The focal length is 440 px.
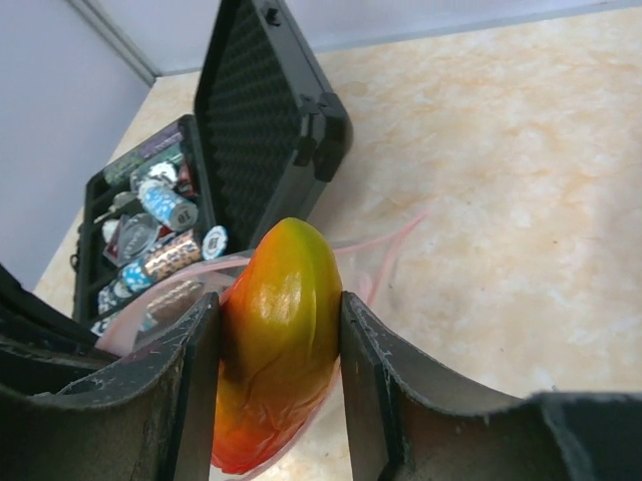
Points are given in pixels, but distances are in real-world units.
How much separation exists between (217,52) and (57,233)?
462 mm

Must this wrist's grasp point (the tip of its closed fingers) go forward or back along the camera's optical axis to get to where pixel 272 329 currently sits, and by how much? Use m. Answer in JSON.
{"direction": "back", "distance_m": 0.019}

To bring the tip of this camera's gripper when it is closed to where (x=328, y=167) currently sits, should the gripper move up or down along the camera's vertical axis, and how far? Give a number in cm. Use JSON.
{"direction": "up", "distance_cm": 7.6}

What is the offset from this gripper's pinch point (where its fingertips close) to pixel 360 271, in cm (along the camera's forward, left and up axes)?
(29.6, -5.2, -1.0)

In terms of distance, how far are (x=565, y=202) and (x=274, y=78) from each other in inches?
11.28

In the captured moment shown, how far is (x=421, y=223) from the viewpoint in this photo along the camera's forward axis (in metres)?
0.440

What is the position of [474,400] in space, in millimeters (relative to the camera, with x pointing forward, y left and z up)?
(67, -23, -24)

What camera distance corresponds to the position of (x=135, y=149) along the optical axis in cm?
61.9

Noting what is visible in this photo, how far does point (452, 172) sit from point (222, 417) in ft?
1.238

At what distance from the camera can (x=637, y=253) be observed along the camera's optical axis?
349 millimetres

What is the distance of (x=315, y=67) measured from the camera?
360 millimetres

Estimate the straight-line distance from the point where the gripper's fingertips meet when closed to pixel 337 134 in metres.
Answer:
0.194

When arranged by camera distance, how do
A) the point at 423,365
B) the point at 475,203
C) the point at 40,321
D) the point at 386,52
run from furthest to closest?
1. the point at 386,52
2. the point at 475,203
3. the point at 40,321
4. the point at 423,365

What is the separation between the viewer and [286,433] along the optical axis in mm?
145

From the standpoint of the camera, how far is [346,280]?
44.6cm

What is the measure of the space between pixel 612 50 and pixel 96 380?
1.768ft

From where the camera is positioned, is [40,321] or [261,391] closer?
[261,391]

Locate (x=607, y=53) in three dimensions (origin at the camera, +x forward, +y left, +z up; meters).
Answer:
(0.446, -0.284, 0.186)

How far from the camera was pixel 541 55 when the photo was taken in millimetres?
478

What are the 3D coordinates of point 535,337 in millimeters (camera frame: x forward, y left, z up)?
(350, -168, -76)

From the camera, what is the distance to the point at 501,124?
18.01 inches

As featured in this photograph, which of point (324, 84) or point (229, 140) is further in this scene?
point (229, 140)

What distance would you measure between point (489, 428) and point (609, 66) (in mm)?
510

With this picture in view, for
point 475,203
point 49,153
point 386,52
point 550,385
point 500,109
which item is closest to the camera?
point 550,385

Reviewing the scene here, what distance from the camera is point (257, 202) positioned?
0.431 metres

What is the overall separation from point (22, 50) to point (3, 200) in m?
0.248

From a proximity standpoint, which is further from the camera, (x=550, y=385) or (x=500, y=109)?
(x=500, y=109)
